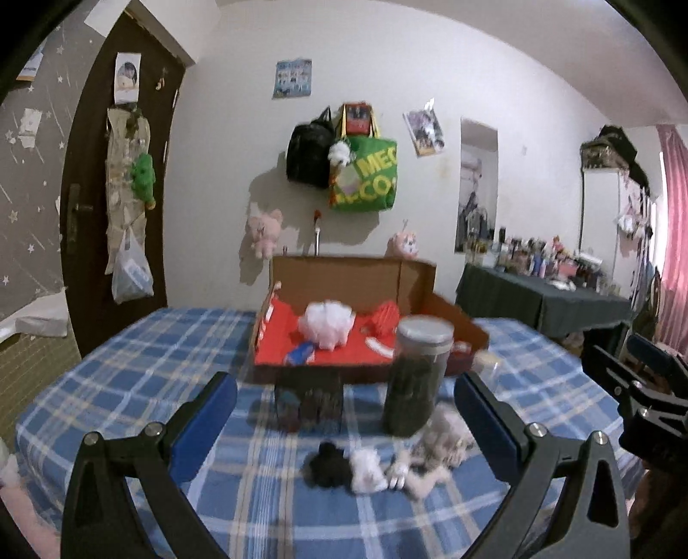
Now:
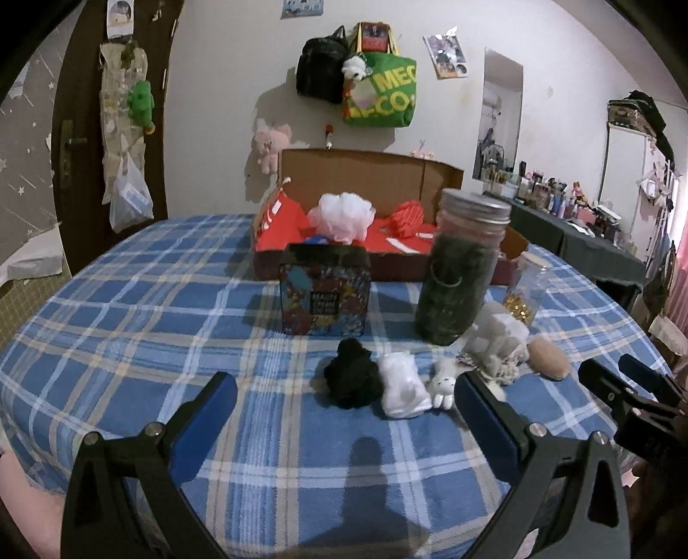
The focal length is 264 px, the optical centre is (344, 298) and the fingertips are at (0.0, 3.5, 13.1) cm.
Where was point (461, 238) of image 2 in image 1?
[414, 359]
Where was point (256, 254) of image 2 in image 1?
[254, 366]
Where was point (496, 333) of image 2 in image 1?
[443, 430]
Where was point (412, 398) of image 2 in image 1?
[371, 482]
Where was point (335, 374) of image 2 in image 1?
[317, 466]
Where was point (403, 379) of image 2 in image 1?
[365, 468]
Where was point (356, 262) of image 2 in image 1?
[331, 388]
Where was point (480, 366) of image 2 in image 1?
[429, 454]
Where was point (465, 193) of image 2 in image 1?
[418, 327]
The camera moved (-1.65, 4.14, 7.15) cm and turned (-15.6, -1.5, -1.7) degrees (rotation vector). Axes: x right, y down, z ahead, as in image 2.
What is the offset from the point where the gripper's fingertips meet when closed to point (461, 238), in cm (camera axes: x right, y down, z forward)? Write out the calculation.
Same point in image 1: (414, 359)
Lens distortion: too large to triangulate
Depth ≈ 17.5 cm
Right of the camera ≈ 8.5 cm
Down from the camera ≈ -4.3 cm
Offset = (right, down, depth) - fingertips = (8.5, -4.3, 17.5) - (0.0, 3.5, 13.1) = (8.5, -7.8, 4.4) cm
Between the fingers? no
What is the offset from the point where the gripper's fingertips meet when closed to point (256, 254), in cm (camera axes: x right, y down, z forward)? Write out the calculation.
Same point in image 1: (254, 366)
Lens distortion: too large to triangulate
Depth ≈ 26.9 cm
Right of the camera ≈ -9.4 cm
Down from the camera ≈ -4.7 cm
Offset = (right, down, depth) - fingertips = (-9.4, -4.7, 26.9) - (0.0, 3.5, 13.1) = (-9.4, -8.2, 13.8) cm
Between the fingers? no
